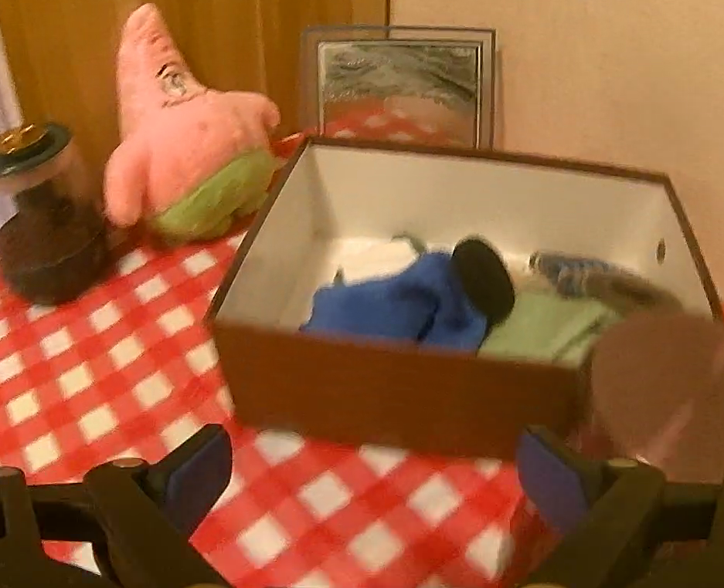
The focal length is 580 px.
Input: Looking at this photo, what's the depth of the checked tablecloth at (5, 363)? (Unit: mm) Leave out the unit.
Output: 466
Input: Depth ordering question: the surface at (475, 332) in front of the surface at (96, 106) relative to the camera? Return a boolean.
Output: true
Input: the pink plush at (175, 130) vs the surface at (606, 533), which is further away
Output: pink plush at (175, 130)
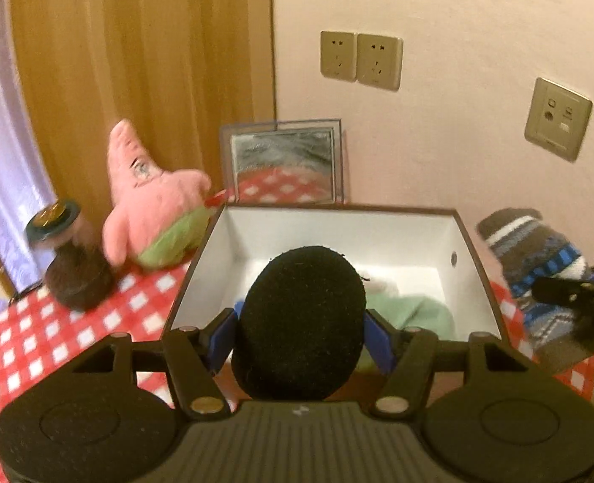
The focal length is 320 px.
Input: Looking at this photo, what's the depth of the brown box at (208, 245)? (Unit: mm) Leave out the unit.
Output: 389
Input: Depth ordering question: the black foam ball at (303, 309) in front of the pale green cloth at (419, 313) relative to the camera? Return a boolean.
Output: true
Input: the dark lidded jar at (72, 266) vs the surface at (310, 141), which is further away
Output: surface at (310, 141)
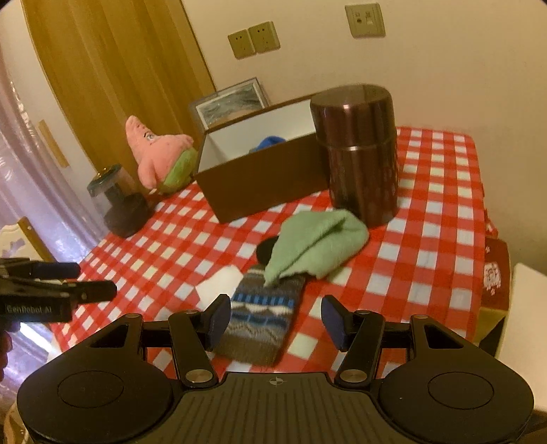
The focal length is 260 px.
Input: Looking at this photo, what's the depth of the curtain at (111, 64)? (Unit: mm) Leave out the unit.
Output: 526
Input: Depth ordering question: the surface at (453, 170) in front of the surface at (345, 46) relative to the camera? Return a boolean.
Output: true
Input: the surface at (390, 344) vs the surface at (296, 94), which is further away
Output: surface at (296, 94)
